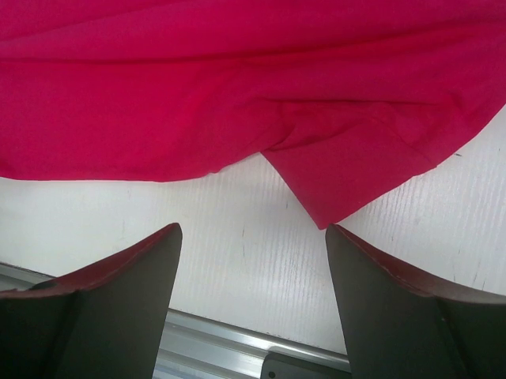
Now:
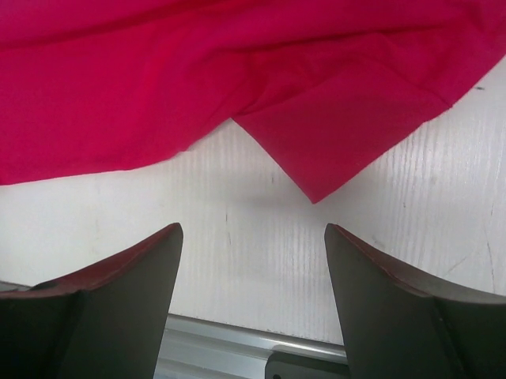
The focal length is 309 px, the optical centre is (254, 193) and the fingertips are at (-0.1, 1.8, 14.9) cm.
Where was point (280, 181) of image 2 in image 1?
[293, 208]
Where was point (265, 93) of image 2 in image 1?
[291, 136]
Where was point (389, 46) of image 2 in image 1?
[393, 113]
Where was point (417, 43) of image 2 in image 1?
[414, 115]
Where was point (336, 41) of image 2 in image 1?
[353, 104]
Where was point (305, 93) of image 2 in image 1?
[324, 141]
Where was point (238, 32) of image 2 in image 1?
[276, 87]
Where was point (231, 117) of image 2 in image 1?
[260, 151]
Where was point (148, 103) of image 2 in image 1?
[187, 129]
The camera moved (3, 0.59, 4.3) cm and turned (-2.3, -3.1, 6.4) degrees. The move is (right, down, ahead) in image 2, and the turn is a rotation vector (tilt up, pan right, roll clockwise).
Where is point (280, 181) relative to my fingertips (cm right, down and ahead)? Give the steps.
Same point in image 1: (293, 208)
Lens distortion: small
With the camera's turn undone = (293, 208) rotated by (2.3, 3.1, -6.4) degrees = (311, 190)
Disparity in x = 311 − 280 = 31 px
Pixels from centre = 311 − 254 = 57 px
Depth = (focal length × move right − pixels from centre × move ahead) / disparity = (309 × 3 − 57 × 4.3) / 31 = (927 − 245.1) / 31 = 681.9 / 31 = 22.0 cm
Right of the camera = (x − centre x) × depth / focal length = (280 − 254) × 22.0 / 309 = 1.9 cm
Down from the camera = (y − centre y) × depth / focal length = (181 − 193) × 22.0 / 309 = -0.9 cm
Offset = (right, down, depth) − fingertips = (1.9, -0.9, 22.0) − (-0.1, 1.8, 14.9) = (2.0, -2.7, 7.1) cm
Between the fingers? no
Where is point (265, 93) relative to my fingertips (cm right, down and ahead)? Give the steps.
Same point in image 1: (291, 136)
Lens distortion: small
With the camera's turn undone = (291, 136) rotated by (2.3, 3.1, -6.4) degrees = (301, 118)
Disparity in x = 301 − 265 = 36 px
Pixels from centre = 301 − 254 = 47 px
Depth = (focal length × move right − pixels from centre × move ahead) / disparity = (309 × 3 − 47 × 4.3) / 36 = (927 − 202.1) / 36 = 724.9 / 36 = 20.1 cm
Right of the camera = (x − centre x) × depth / focal length = (265 − 254) × 20.1 / 309 = 0.7 cm
Down from the camera = (y − centre y) × depth / focal length = (93 − 193) × 20.1 / 309 = -6.5 cm
Offset = (right, down, depth) − fingertips = (0.7, -6.5, 20.1) − (-0.1, 1.8, 14.9) = (0.8, -8.3, 5.2) cm
Between the fingers? no
